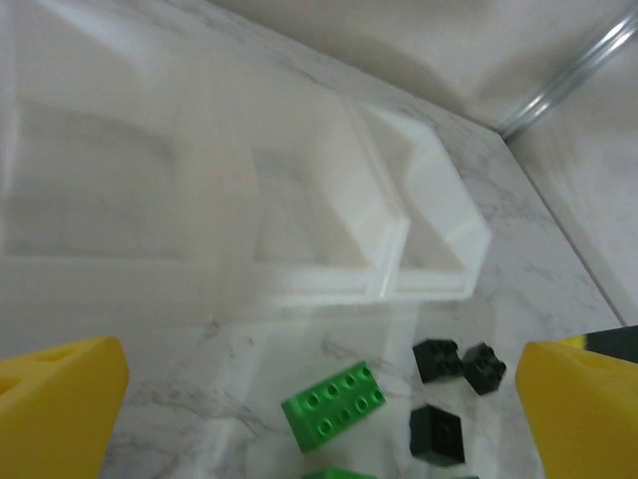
What's nearer the camera in this picture, the containers seen at [384, 250] or the spot at pixel [392, 88]? Use a full sentence.
Between the spot at pixel [392, 88] and the containers seen at [384, 250], the nearer to the camera turns out to be the containers seen at [384, 250].

I'd like the distance from the camera to the green brick seen at [334, 404]. Use cm. Use a full sentence.
The distance from the camera to the green brick seen at [334, 404] is 23.8 centimeters.

Distance between the containers seen at [384, 250] and the green brick seen at [334, 404] please
Use cm. Use a full sentence.
The estimated distance from the green brick seen at [334, 404] to the containers seen at [384, 250] is 11.1 centimeters.

depth of the spot at pixel [198, 253]
Use cm. Use a full sentence.
The estimated depth of the spot at pixel [198, 253] from the camera is 25.4 centimeters.

Is it the spot at pixel [22, 217] or the spot at pixel [533, 232] that's closer to the camera? Use a full sentence.
Looking at the spot at pixel [22, 217] and the spot at pixel [533, 232], what sits nearer the lens is the spot at pixel [22, 217].

